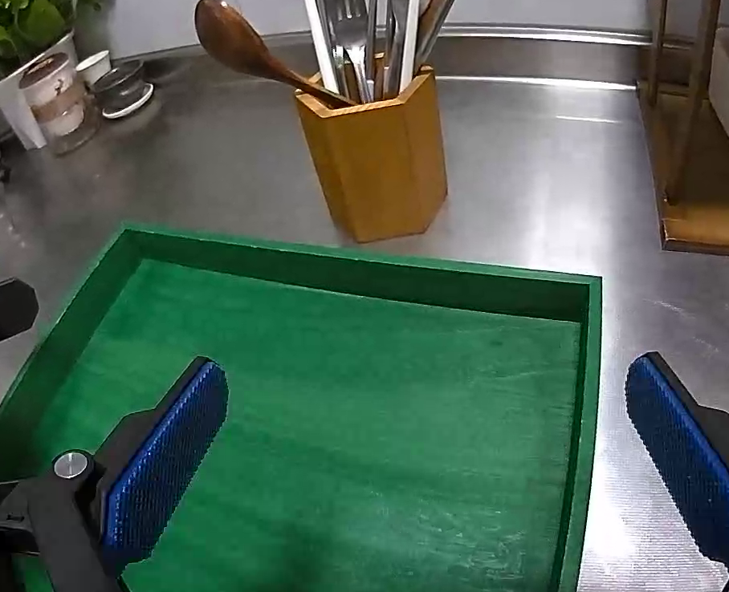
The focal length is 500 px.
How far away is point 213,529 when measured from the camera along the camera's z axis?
8.56 inches

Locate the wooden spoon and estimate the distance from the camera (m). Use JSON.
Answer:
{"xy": [240, 39], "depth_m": 0.251}

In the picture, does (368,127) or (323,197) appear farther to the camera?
(323,197)

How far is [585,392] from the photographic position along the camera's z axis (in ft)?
0.627

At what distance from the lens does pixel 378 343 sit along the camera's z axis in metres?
0.269

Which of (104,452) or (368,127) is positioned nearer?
(104,452)

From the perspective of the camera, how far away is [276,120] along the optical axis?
476mm

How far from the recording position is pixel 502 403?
232 mm

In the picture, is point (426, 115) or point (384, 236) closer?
point (426, 115)

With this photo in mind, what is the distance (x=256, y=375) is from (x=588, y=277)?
0.184 metres

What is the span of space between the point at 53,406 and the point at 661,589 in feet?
1.182

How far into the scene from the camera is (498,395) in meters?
0.235

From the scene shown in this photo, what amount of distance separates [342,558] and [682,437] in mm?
167

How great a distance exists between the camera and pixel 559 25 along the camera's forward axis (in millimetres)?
402

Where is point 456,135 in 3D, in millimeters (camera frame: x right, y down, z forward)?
(77, -136, 400)

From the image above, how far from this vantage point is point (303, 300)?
11.75 inches

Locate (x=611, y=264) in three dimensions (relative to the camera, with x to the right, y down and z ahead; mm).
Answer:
(154, -17, 283)

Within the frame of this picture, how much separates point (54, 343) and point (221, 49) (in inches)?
8.63
